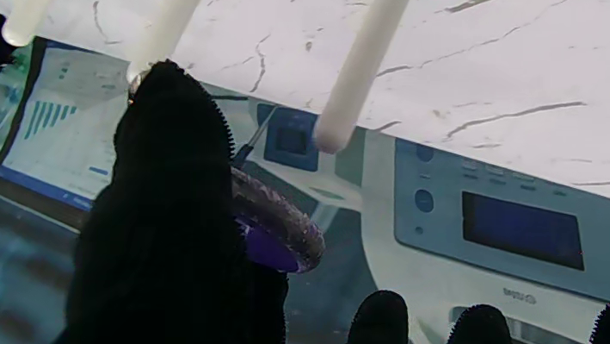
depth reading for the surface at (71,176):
0.80 metres
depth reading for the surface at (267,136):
0.69 metres
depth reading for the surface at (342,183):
0.61 metres
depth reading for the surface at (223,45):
0.39 metres
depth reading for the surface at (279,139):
0.68 metres
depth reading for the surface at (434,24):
0.23 metres
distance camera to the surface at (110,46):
0.56 metres
